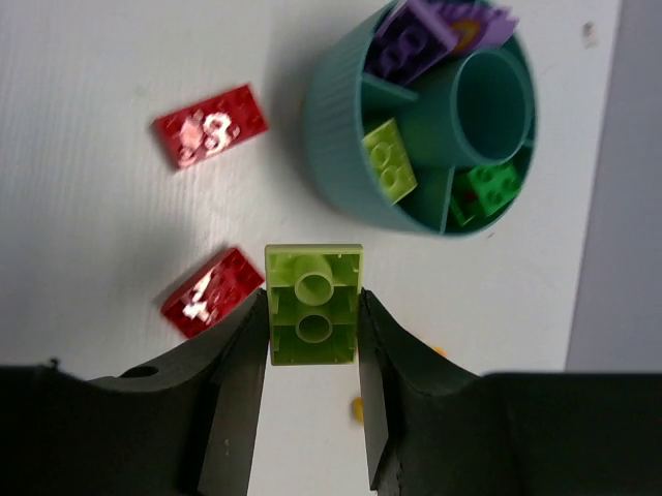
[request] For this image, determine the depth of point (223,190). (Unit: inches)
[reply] 10.7 in
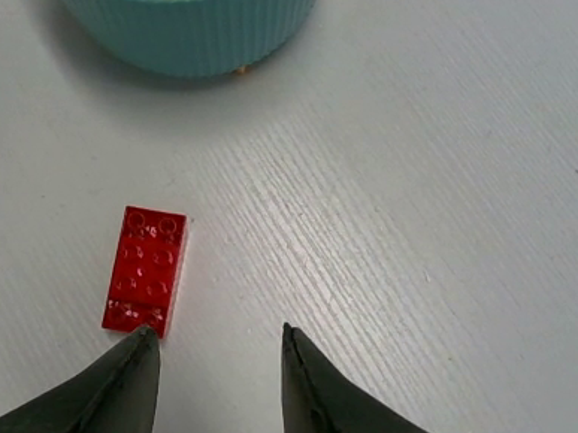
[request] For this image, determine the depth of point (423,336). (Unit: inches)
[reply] 12.1 in
